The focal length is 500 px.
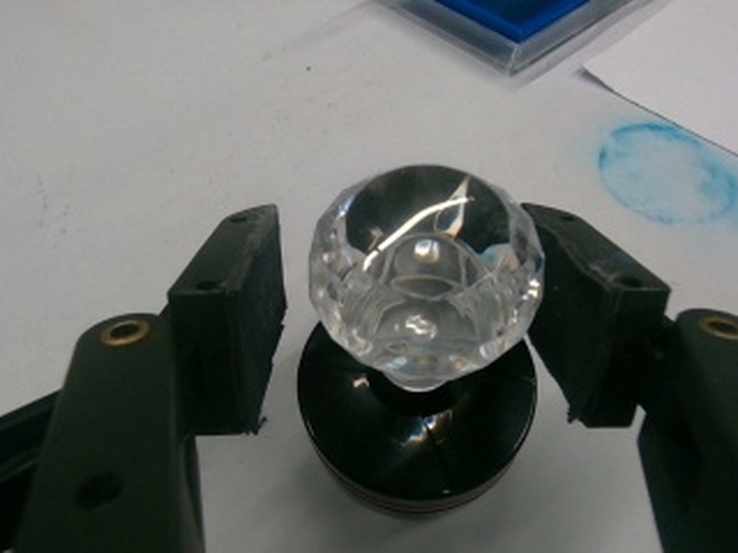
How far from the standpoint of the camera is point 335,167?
0.582 ft

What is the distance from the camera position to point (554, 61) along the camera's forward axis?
20.8 centimetres

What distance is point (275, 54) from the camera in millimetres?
219

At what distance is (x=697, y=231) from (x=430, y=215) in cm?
12.1

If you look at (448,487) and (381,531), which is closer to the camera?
(448,487)

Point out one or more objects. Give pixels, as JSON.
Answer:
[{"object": "clear faceted crystal knob", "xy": [425, 270]}]

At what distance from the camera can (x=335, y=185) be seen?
0.173 meters

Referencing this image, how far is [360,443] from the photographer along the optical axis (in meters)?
0.093

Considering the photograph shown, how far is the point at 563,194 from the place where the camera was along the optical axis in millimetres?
167

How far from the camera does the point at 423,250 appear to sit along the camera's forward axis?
0.254ft

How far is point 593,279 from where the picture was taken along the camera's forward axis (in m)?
0.075

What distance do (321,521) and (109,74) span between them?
0.667 ft

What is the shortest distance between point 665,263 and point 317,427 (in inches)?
4.66

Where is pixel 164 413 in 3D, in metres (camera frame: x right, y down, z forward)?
(-0.024, 0.016, 0.058)

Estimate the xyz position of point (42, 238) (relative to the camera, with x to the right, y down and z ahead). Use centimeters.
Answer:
(-10.8, -1.3, 16.4)

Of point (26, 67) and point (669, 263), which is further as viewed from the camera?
point (26, 67)

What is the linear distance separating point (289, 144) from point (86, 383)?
0.138 m

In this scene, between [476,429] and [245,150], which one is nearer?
[476,429]
